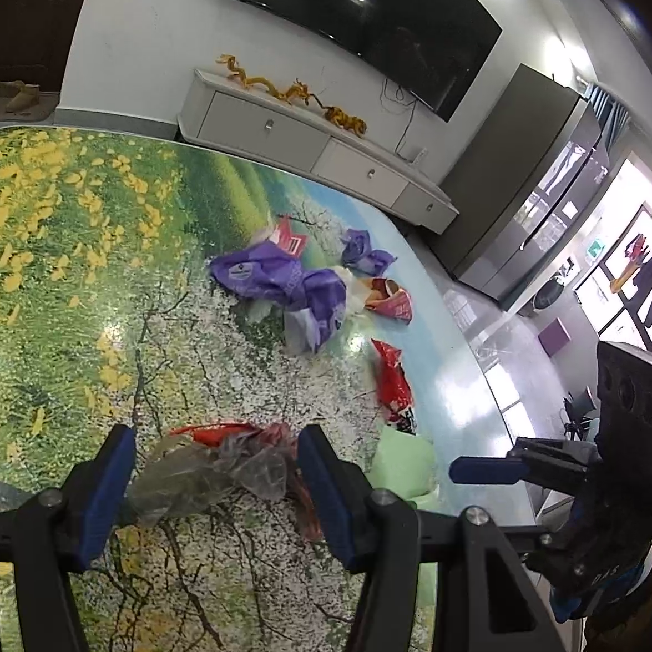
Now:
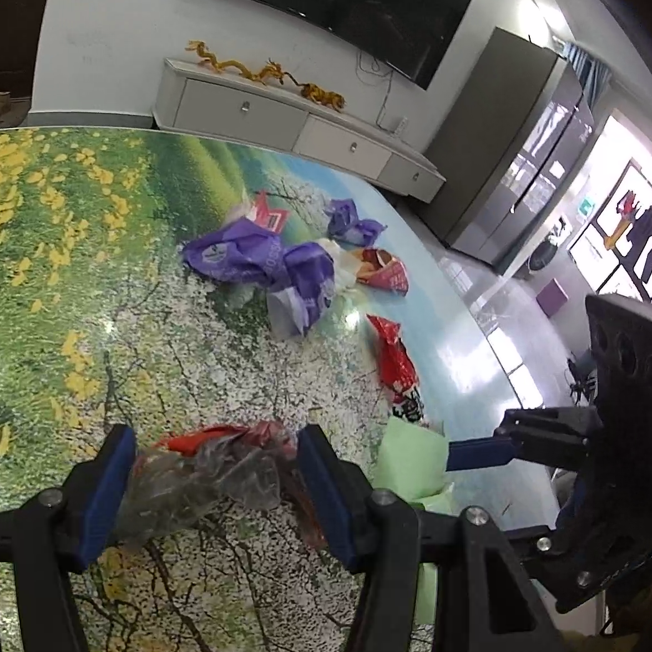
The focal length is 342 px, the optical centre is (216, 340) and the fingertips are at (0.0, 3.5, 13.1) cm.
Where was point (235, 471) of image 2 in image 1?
[250, 463]
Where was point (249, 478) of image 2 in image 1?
[261, 471]
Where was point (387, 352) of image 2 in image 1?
[387, 374]
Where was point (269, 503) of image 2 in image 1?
[275, 496]
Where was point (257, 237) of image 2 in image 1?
[280, 260]
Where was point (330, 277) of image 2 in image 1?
[342, 302]
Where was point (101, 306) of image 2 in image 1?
[134, 308]
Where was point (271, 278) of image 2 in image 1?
[289, 298]
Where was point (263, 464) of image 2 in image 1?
[274, 460]
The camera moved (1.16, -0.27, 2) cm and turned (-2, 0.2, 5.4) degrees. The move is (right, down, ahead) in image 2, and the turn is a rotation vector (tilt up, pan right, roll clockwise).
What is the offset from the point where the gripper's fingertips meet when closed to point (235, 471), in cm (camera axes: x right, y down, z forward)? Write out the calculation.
Same point in image 1: (250, 463)
Lens distortion: small
Corrected for the turn = (250, 463) rotated by (2, -0.2, -5.4) degrees = (259, 446)
Parallax in y = 446 - 471 = -25 px
Pixels from centre = 446 - 340 = 106 px
Depth = (focal length * move down - pixels from centre * move ahead) / parallax = (342 * (-0.27) - 106 * 2) / (-25) = (-92.34 - 212) / (-25) = -304.34 / (-25) = 12.2 cm
Right of the camera ≈ 0.7 cm
Down from the camera ≈ 4.9 cm
From the fingertips = (right, down, depth) - fingertips = (0.7, 4.9, 12.2) - (0.0, 3.5, 13.1) = (0.7, 1.4, -0.9) cm
Between the fingers? maybe
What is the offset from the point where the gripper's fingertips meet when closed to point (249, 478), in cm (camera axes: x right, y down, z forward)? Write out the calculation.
Same point in image 1: (261, 471)
Lens distortion: small
Corrected for the turn = (261, 471) rotated by (2, -0.2, -5.4) degrees = (271, 453)
Parallax in y = 453 - 478 = -25 px
Pixels from centre = 453 - 340 = 113 px
Depth = (focal length * move down - pixels from centre * move ahead) / parallax = (342 * (-0.27) - 113 * 2) / (-25) = (-92.34 - 226) / (-25) = -318.34 / (-25) = 12.7 cm
Right of the camera ≈ 1.3 cm
Down from the camera ≈ 5.4 cm
From the fingertips = (right, down, depth) - fingertips = (1.3, 5.4, 12.7) - (0.0, 3.5, 13.1) = (1.3, 1.9, -0.4) cm
Between the fingers? maybe
